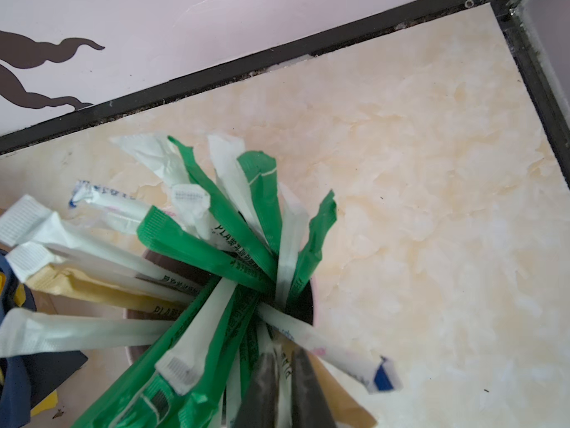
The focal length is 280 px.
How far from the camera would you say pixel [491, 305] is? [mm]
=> 279 mm
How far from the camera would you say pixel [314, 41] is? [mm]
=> 348 mm
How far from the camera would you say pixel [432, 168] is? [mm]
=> 299 mm
